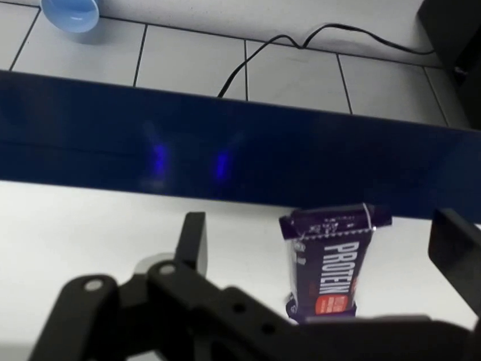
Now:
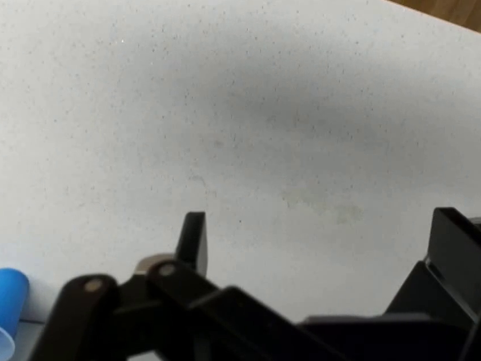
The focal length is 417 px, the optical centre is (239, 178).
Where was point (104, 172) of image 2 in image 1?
out of view
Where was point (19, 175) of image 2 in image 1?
out of view
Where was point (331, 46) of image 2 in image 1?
out of view
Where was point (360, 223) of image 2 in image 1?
out of view
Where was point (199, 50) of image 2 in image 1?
out of view
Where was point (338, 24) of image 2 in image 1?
out of view
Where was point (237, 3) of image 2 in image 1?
out of view
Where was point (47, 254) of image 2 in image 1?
out of view
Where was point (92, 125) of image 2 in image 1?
out of view
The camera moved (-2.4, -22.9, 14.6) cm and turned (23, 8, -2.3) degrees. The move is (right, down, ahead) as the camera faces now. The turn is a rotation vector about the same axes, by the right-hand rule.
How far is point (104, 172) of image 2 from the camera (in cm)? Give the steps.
In image 1: out of view, so can't triangulate
Estimated depth ≈ 57.7 cm
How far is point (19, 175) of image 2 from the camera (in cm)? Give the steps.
In image 1: out of view, so can't triangulate
Estimated depth ≈ 56.7 cm
